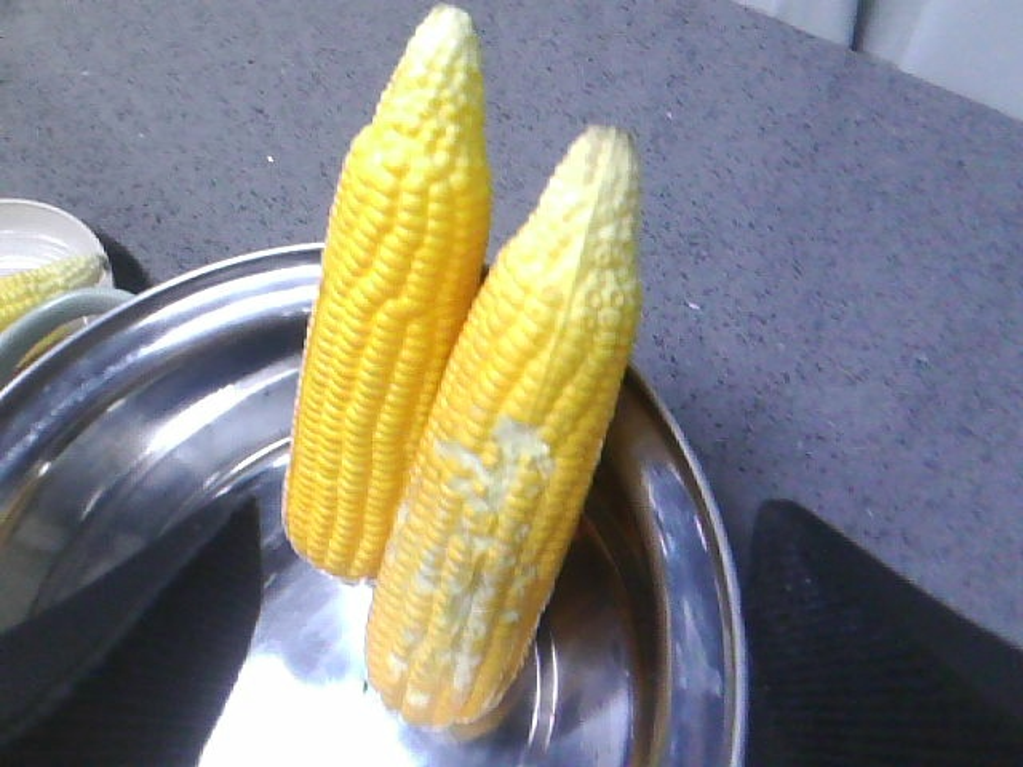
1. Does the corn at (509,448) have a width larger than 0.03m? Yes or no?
yes
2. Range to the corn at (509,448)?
0.198m
